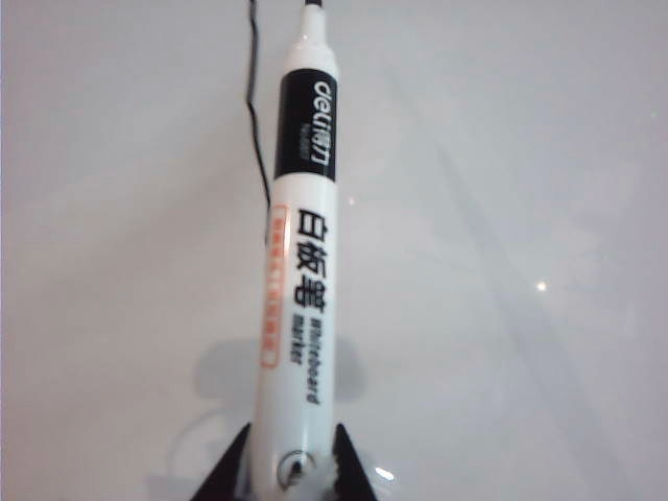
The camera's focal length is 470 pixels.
Kindly provide the distance between the spot at pixel (x=461, y=439) and the spot at pixel (x=256, y=475).
A. 260 mm
B. 167 mm
C. 108 mm
D. 404 mm

B.

Where along the depth axis is the spot at pixel (x=256, y=475), counting from the camera?
A. 21 mm
B. 81 mm
C. 161 mm
D. 41 mm

B.

What distance is there between the marker pen at (x=300, y=252) and the spot at pixel (x=261, y=448)?
A. 37 mm
B. 66 mm

A.

Roughly how far is the spot at pixel (x=251, y=473) from the spot at pixel (x=328, y=248) in the actual scene?
A. 9 mm
B. 96 mm
C. 20 mm
D. 44 mm

D.

i need the depth for the spot at pixel (x=317, y=207)
A. 54 mm
B. 100 mm

B.

Kindly provide the distance between the spot at pixel (x=333, y=435) and the spot at pixel (x=317, y=207).
A. 45 mm
B. 26 mm

A.

Tell me the distance between the camera and the marker pen at (x=300, y=252).
A. 150 mm
B. 39 mm
C. 95 mm
D. 61 mm

C.

